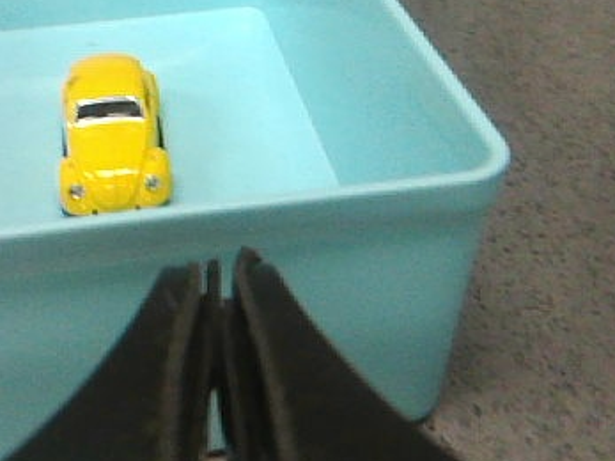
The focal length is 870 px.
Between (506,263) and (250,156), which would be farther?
(250,156)

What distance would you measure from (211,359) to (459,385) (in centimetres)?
19.9

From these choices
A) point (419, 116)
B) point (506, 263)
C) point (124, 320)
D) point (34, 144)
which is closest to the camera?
point (124, 320)

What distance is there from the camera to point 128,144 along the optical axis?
355mm

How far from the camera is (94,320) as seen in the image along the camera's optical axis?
226 mm

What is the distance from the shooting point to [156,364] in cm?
9.1

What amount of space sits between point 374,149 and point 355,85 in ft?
0.096

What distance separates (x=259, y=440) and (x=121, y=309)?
0.466 feet

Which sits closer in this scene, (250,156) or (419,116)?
(419,116)

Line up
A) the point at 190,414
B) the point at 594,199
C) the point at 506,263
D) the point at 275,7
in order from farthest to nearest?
1. the point at 275,7
2. the point at 594,199
3. the point at 506,263
4. the point at 190,414

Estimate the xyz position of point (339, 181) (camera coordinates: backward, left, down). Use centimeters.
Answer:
(-37.9, -1.4, -2.1)

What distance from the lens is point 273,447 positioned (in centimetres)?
7.9

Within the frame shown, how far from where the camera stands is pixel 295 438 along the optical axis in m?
0.077

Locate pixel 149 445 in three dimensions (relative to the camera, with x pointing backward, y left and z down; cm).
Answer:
(-7.4, 1.3, 1.8)

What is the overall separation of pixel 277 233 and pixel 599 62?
0.305 metres

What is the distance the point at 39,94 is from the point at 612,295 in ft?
0.925

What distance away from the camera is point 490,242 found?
1.167 feet

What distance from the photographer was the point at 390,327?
0.833ft

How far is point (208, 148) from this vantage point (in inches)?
15.82

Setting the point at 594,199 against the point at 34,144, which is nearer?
the point at 594,199

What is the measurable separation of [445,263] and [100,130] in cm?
17.6

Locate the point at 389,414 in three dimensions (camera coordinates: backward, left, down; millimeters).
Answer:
(-83, -7, 16)

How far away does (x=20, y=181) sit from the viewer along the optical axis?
0.382 meters
